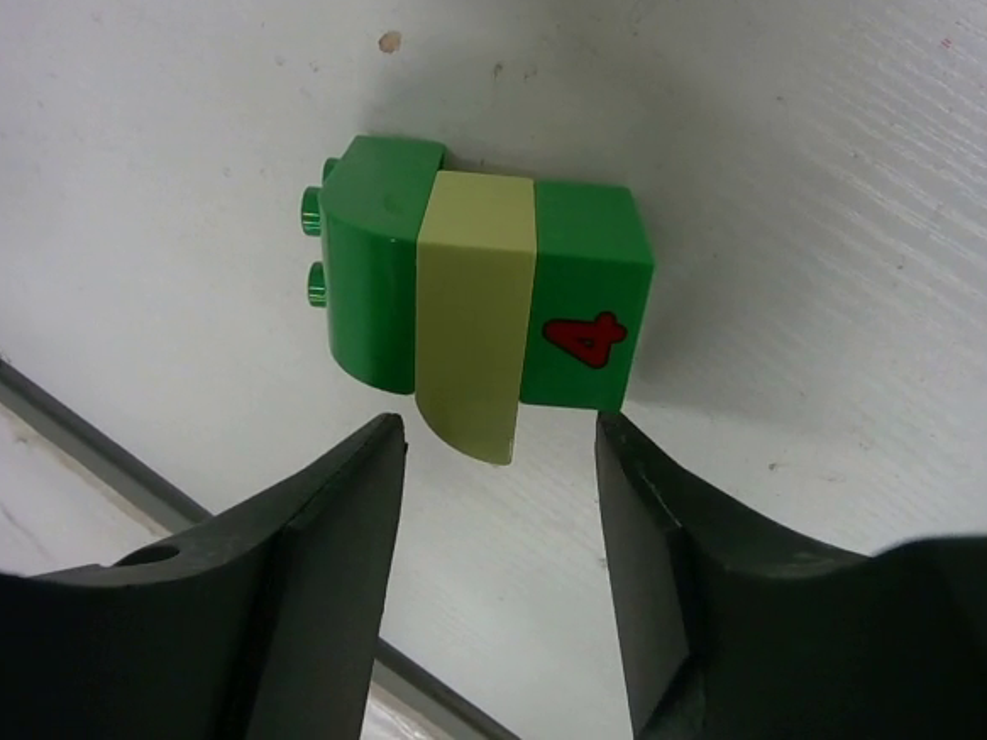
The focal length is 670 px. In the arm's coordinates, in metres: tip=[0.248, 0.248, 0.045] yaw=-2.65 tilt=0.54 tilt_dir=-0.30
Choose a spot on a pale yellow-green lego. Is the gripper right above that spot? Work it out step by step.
Pale yellow-green lego: pixel (476, 239)
Where the gripper would land: (534, 378)
Offset right in the image: about 0.007 m (as if seen from straight overhead; perspective puts the point's pixel left of the landing spot)
Offset up in the image: about 0.051 m
Image right, in the arm's axes = (cos(yaw), sin(yaw)) = (cos(-2.65), sin(-2.65)) = (-0.882, -0.472)
Image up, in the arm's axes = (-sin(yaw), cos(yaw)) = (0.472, -0.882)
Move = offset right * image right + offset up * image up = 0.007 * (-0.882, -0.472) + 0.051 * (0.472, -0.882) = (0.018, -0.048) m
New position = tip + move = (0.248, 0.248) + (0.018, -0.048) = (0.266, 0.200) m
Distance to move = sqrt(0.018^2 + (-0.048)^2) = 0.051 m
Lined up (within 0.02 m)? 0.051 >= 0.02, so no
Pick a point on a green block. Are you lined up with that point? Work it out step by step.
Green block: pixel (596, 265)
Where the gripper would land: (534, 378)
Offset right in the image: about 0.025 m
Offset up in the image: about 0.048 m
Image right, in the arm's axes = (cos(yaw), sin(yaw)) = (cos(-2.65), sin(-2.65)) = (-0.882, -0.472)
Image up, in the arm's axes = (-sin(yaw), cos(yaw)) = (0.472, -0.882)
Move = offset right * image right + offset up * image up = 0.025 * (-0.882, -0.472) + 0.048 * (0.472, -0.882) = (0.001, -0.054) m
New position = tip + move = (0.248, 0.248) + (0.001, -0.054) = (0.249, 0.194) m
Distance to move = sqrt(0.001^2 + (-0.054)^2) = 0.054 m
Lined up (within 0.02 m)? 0.054 >= 0.02, so no
